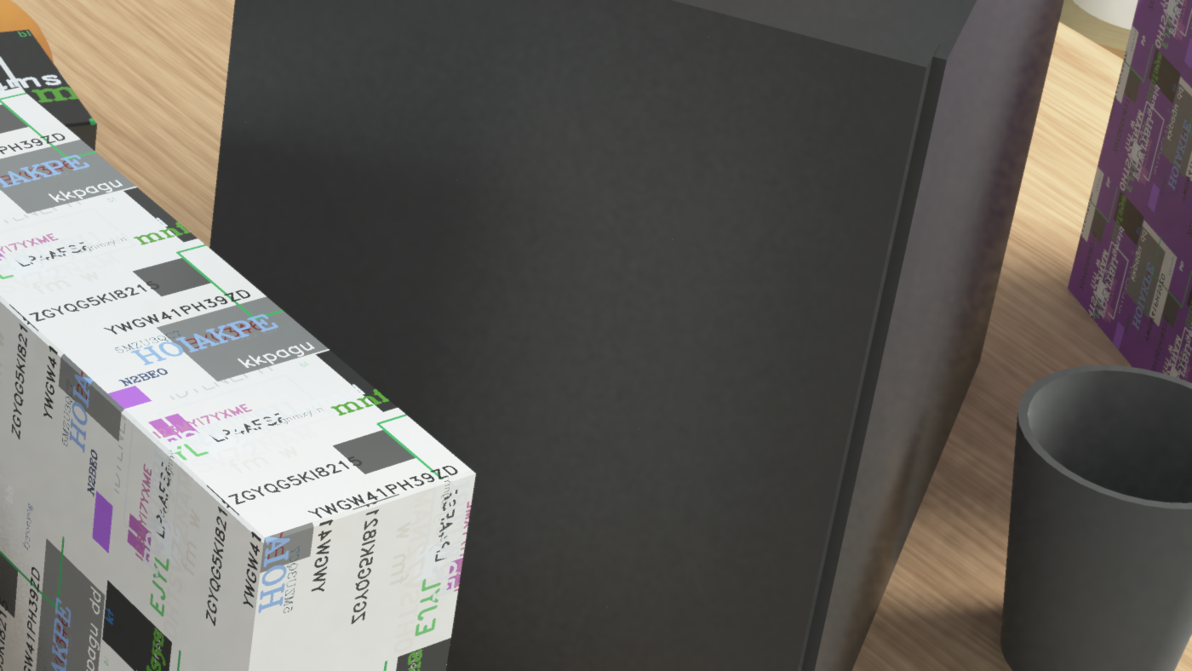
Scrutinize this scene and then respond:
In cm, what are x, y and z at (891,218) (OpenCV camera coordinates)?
(7.3, -2.9, 91.5)

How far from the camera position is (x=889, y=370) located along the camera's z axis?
97.0 cm

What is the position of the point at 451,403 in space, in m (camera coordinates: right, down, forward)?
(-0.038, 0.018, 0.978)

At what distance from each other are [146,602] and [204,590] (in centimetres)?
2.8

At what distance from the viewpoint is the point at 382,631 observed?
865 millimetres

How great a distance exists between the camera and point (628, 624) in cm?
99.6

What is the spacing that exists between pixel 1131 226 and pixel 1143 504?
0.769 ft

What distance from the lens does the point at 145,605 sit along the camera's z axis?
87.2cm

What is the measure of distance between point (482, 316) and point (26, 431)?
129 millimetres

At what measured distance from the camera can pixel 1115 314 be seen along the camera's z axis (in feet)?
4.233

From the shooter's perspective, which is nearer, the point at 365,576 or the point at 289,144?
the point at 365,576

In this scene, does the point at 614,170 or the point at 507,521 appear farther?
the point at 507,521

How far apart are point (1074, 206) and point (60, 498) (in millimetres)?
579

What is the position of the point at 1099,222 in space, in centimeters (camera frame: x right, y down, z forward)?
(17.5, -3.9, 129.7)

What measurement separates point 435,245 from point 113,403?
0.409ft

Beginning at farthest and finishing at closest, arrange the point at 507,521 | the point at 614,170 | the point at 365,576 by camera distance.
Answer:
the point at 507,521, the point at 614,170, the point at 365,576

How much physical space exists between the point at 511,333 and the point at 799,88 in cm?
10.9

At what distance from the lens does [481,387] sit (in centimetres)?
97.3

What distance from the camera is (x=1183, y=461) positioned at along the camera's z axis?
1.124 metres

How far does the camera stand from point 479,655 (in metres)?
1.015

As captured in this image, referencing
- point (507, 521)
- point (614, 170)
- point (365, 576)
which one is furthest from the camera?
point (507, 521)

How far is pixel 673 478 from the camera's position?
969 mm
